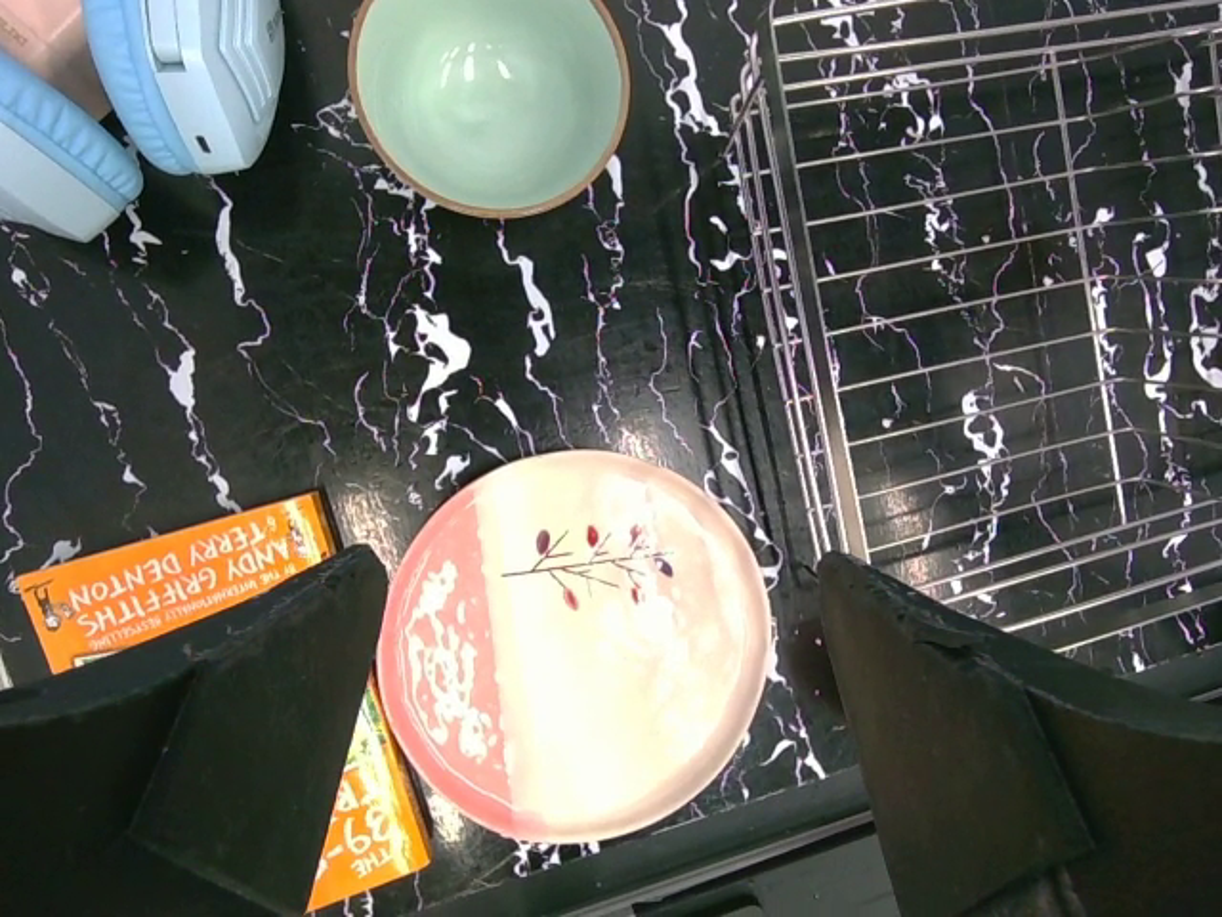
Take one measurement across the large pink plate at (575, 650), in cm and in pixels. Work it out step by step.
Actual size ~ 20.9 cm
Opposite edges: (523, 839), (625, 457)
Size in the image = sqrt((625 - 523)**2 + (839 - 457)**2) = 395 px
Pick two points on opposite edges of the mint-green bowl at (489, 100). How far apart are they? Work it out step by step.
Actual size ~ 11.7 cm
Opposite edges: (356, 108), (627, 108)
Size in the image = 627 - 356 = 271 px
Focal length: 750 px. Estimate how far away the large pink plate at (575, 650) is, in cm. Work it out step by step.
Depth = focal length * actual size / size in the image = 750 * 20.9 / 395 = 39.7 cm
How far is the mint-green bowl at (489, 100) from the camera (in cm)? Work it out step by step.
Depth = focal length * actual size / size in the image = 750 * 11.7 / 271 = 32.4 cm
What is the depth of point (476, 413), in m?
0.388
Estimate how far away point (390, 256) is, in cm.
37.6
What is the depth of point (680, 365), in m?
0.408
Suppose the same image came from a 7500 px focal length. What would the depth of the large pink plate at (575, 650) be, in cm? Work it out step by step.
Depth = focal length * actual size / size in the image = 7500 * 20.9 / 395 = 396.8 cm
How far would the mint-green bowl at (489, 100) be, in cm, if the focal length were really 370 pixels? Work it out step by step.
Depth = focal length * actual size / size in the image = 370 * 11.7 / 271 = 16.0 cm
